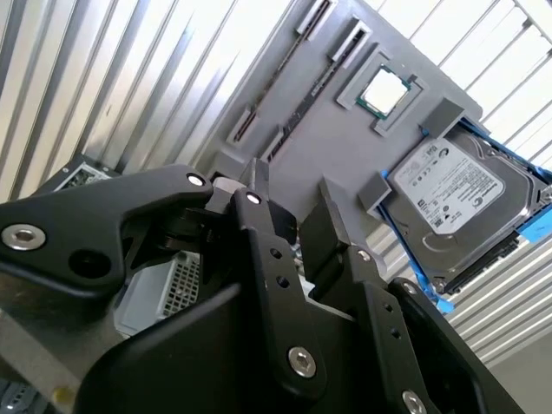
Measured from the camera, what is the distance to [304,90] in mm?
313

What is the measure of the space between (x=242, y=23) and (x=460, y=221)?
238 mm

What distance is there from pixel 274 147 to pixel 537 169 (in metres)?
0.203

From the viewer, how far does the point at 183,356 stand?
6.0 cm

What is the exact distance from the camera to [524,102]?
0.335 metres

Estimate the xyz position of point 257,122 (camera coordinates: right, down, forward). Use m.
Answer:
(-0.018, -0.080, 0.327)

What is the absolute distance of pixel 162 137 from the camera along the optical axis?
1.110 feet

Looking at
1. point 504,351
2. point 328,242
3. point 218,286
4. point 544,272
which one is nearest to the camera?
point 218,286

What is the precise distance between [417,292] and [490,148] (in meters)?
0.208

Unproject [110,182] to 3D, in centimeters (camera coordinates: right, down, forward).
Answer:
(-4.1, -0.6, 8.4)

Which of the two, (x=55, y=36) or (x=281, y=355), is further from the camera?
(x=55, y=36)

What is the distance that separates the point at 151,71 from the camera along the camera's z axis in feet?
1.004

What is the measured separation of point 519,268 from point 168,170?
511 millimetres

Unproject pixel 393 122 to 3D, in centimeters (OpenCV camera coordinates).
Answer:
(11.0, -7.9, 32.2)

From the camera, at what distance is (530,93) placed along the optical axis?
0.330 m

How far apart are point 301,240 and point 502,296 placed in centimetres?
46.8

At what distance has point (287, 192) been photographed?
14.46 inches

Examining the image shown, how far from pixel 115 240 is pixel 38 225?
0.044 feet

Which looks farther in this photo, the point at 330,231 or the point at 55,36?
the point at 55,36

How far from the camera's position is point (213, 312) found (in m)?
0.073

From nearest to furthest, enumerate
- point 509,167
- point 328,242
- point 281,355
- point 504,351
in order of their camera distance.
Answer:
point 281,355, point 328,242, point 509,167, point 504,351

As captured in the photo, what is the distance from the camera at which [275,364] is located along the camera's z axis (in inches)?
2.34

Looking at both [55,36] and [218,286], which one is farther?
[55,36]
